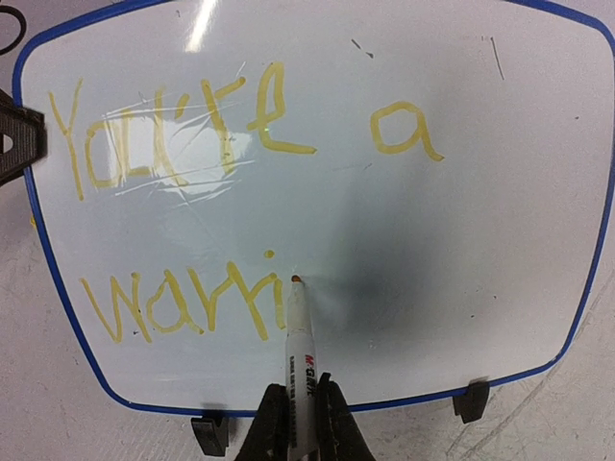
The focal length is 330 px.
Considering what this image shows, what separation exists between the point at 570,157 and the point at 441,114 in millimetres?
77

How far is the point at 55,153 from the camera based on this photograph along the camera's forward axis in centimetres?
11.4

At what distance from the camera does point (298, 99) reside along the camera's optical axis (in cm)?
11.1

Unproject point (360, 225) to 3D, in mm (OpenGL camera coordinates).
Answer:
(24, 3, -130)

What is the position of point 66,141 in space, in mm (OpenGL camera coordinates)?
(-100, 39, -113)

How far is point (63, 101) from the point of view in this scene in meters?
0.106

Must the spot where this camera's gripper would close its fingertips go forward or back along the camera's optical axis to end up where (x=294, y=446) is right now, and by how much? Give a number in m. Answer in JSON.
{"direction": "back", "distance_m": 0.023}

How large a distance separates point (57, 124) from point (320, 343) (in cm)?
15.7

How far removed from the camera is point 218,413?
0.173 m

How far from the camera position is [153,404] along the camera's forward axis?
0.563 ft

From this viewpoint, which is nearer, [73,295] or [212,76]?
[212,76]

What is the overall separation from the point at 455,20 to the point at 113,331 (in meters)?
0.211

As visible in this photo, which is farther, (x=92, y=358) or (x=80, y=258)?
(x=92, y=358)

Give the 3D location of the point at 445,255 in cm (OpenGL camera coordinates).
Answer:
(6.4, -1.0, -13.7)

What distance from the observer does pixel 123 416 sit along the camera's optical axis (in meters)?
0.190

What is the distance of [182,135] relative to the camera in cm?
11.5

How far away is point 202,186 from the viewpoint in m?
0.123

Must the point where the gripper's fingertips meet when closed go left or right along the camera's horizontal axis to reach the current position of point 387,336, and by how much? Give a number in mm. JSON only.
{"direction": "right", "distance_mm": 40}

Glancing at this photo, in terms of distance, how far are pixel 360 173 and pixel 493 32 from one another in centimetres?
8.3

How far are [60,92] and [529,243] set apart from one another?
0.225 m

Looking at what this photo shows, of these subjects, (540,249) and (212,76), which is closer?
(212,76)

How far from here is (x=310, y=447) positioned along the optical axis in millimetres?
70

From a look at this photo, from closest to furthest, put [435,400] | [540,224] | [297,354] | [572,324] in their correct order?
1. [297,354]
2. [540,224]
3. [572,324]
4. [435,400]

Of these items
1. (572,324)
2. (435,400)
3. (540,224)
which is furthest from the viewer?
(435,400)

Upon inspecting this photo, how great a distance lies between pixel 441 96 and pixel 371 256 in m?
0.071

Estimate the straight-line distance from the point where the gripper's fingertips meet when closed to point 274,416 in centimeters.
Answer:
1.9

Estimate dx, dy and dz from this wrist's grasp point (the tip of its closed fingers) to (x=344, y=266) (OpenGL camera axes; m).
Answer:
(0.016, 0.037, -0.044)
